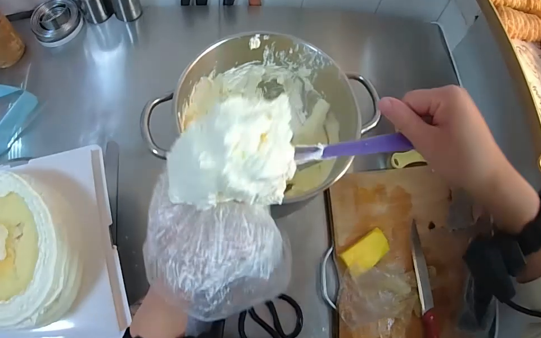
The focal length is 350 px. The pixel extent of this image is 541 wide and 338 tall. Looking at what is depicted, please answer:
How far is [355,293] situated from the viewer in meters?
0.529

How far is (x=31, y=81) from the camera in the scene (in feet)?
2.397

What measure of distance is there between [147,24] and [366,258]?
68.0 centimetres

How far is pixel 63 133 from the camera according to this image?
0.906m

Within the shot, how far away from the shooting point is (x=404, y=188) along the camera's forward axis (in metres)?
0.620

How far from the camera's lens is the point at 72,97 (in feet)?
2.717

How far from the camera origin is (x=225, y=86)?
1.732ft

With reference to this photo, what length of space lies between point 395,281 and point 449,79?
56.2 cm

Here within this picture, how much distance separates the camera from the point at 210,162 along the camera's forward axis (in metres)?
0.219

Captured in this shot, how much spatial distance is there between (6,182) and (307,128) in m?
0.453

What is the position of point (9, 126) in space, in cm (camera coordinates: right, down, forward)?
(-50.3, -7.4, 53.0)

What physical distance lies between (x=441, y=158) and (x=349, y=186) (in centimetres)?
35.2

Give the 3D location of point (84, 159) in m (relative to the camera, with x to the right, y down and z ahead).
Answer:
(-0.248, -0.010, 0.416)

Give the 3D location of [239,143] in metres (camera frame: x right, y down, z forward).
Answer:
(-0.020, -0.016, 0.219)

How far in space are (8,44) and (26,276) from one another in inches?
21.75

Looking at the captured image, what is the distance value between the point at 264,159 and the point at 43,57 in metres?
0.776

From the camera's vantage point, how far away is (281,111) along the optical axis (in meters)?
0.232

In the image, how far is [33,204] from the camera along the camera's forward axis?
0.324m
